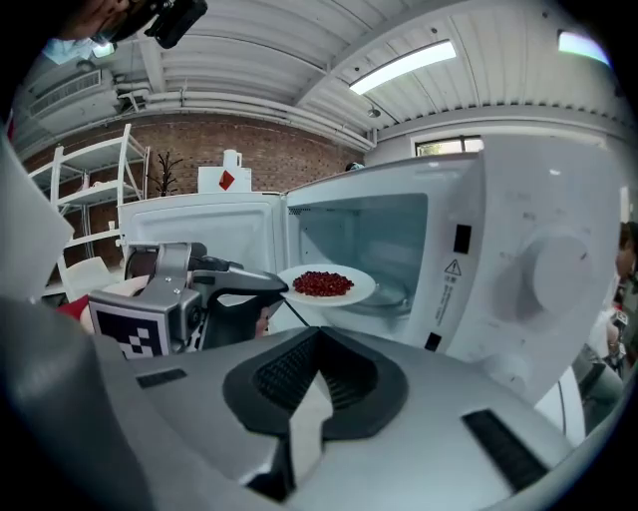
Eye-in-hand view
Ranking the spot at pixel (x=376, y=128) and the spot at pixel (x=261, y=152) by depth, the farther comes out as the spot at pixel (x=376, y=128).
The depth of the spot at pixel (x=352, y=153) is 7.4 feet.
Relative to the camera, the spot at pixel (x=223, y=188) sits at a depth of 3.5 feet.
The spot at pixel (x=321, y=139) sits 6.2 feet from the camera.
The depth of the spot at pixel (x=266, y=185) is 5.6 feet.
The Euclidean distance from the spot at pixel (x=261, y=152) to the spot at pixel (x=376, y=128) measures 6.0 feet.
